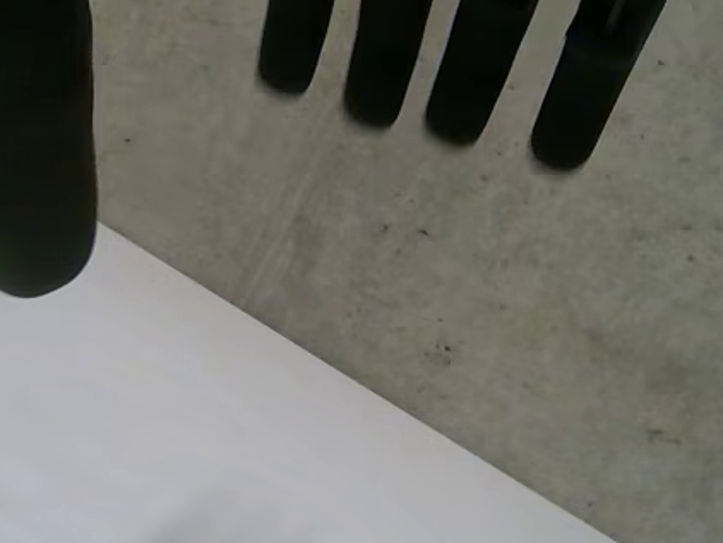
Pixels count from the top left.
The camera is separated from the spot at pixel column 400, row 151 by 68 centimeters.
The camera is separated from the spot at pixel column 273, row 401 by 53 centimeters.
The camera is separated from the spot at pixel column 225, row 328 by 63 centimeters.
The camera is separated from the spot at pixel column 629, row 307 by 65 centimeters.
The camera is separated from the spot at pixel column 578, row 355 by 66 centimeters.
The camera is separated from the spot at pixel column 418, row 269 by 69 centimeters.
